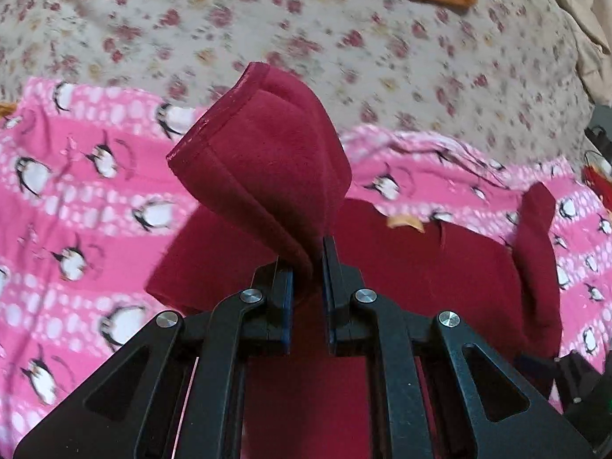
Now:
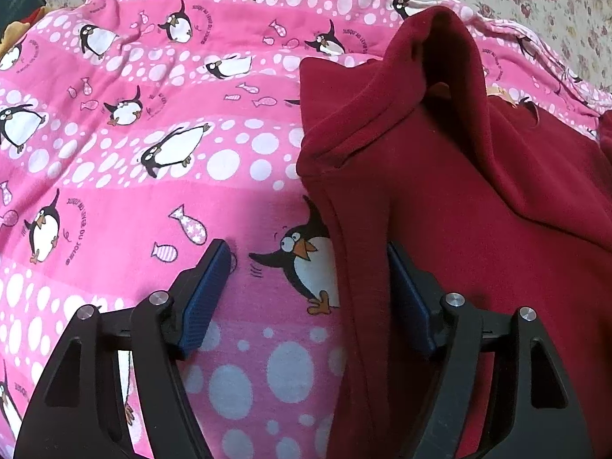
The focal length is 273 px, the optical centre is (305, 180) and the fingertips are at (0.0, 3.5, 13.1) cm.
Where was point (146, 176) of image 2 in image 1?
[110, 351]
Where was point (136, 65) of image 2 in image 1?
[71, 208]
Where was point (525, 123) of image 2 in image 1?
[429, 251]
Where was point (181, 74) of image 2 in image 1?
[112, 220]
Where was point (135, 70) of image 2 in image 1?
[71, 214]
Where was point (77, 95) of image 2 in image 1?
[27, 244]
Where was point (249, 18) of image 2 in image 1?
[167, 157]
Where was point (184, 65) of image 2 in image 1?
[113, 208]
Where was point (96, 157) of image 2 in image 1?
[60, 314]
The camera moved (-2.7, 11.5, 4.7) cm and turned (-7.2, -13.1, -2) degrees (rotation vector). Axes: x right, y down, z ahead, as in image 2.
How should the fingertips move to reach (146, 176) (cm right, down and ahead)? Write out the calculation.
In image 1: (110, 351)
Lens distortion: too large to triangulate
Depth ≈ 14.8 cm
Right of the camera ≈ -9.7 cm
Down from the camera ≈ -0.2 cm
Offset = (right, down, depth) − fingertips = (-9.7, -0.2, 14.8) − (0.0, 3.5, 13.1) = (-9.7, -3.7, 1.7) cm
Would the fingertips close on that exact spot? no
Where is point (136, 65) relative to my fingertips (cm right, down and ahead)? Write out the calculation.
In image 1: (71, 208)
Lens distortion: too large to triangulate
Depth ≈ 23.5 cm
Right of the camera ≈ -18.2 cm
Down from the camera ≈ -12.4 cm
Offset = (right, down, depth) − fingertips = (-18.2, -12.4, 23.5) − (0.0, 3.5, 13.1) = (-18.2, -15.9, 10.4) cm
Would the fingertips close on that exact spot? no
